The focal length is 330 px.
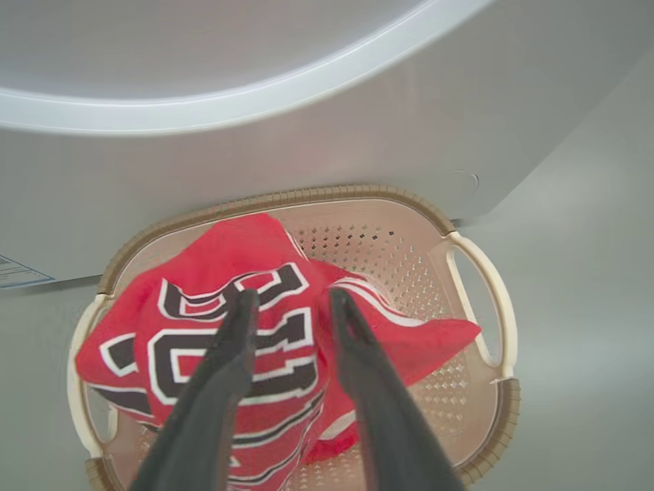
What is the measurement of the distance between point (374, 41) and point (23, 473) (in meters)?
0.442

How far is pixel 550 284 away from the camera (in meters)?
0.485

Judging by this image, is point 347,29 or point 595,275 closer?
point 347,29

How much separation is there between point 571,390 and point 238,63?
1.692ft

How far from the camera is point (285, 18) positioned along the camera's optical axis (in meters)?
0.170

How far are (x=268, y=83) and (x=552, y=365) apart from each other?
0.470m

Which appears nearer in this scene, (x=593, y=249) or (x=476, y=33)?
(x=476, y=33)

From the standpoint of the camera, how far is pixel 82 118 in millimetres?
181

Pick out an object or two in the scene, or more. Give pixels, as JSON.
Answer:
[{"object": "clothes", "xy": [207, 272]}, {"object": "basket", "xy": [435, 250]}]

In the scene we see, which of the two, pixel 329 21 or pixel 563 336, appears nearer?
pixel 329 21

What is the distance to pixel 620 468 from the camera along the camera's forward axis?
406 mm

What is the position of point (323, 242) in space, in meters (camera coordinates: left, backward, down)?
(0.004, -0.325, -0.003)

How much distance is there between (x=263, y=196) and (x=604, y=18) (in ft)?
0.806

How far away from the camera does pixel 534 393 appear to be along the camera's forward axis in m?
0.416

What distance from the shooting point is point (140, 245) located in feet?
0.858

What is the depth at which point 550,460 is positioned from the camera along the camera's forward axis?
389 millimetres

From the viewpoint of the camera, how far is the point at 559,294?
1.584 ft

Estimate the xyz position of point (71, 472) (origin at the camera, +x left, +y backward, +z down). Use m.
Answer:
(0.234, -0.264, 0.209)
